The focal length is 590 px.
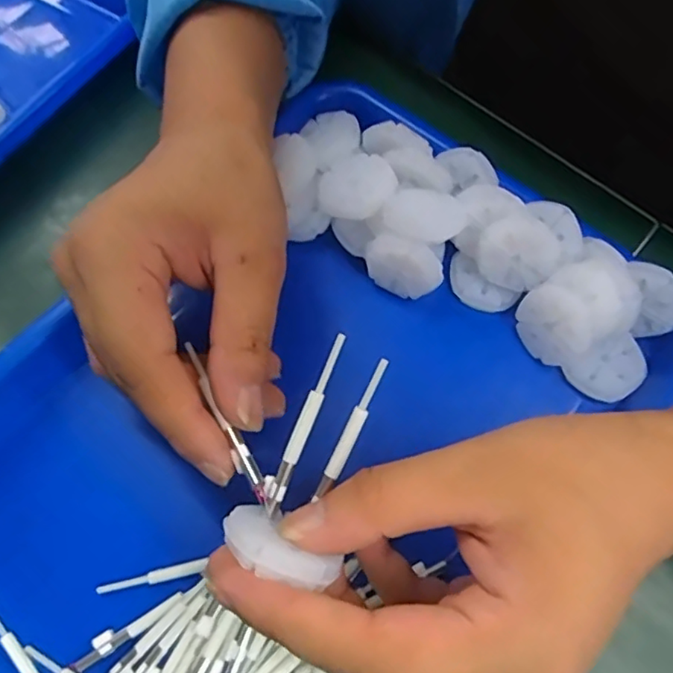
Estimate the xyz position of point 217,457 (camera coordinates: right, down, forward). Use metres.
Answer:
(-0.039, 0.040, 0.194)

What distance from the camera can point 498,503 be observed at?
171 millimetres

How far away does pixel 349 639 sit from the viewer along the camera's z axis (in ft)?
0.507

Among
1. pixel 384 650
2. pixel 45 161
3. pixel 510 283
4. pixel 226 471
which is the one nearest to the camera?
pixel 384 650

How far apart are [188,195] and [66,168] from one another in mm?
182

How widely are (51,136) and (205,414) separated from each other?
0.250m

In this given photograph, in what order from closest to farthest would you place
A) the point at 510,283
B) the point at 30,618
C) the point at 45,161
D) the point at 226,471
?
1. the point at 226,471
2. the point at 30,618
3. the point at 510,283
4. the point at 45,161

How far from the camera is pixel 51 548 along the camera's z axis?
0.258m

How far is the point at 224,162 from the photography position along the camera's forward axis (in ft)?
0.731

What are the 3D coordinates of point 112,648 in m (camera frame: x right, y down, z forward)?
(-0.091, 0.127, 0.239)

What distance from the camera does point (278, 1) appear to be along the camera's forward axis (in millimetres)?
280

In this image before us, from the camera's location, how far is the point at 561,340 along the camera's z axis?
271 mm

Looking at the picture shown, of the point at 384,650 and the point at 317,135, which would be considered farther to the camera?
the point at 317,135

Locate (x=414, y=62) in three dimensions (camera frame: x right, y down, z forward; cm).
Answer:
(4.9, -17.2, 36.7)

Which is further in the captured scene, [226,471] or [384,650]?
[226,471]

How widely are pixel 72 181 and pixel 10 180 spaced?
3.4cm

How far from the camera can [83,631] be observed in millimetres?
243

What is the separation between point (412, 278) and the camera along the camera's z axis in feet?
0.919

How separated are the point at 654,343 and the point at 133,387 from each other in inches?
9.40

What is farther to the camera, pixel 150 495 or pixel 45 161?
pixel 45 161

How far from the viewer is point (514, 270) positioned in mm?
282

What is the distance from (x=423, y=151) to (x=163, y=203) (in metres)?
0.143

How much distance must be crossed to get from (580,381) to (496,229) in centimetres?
8.4
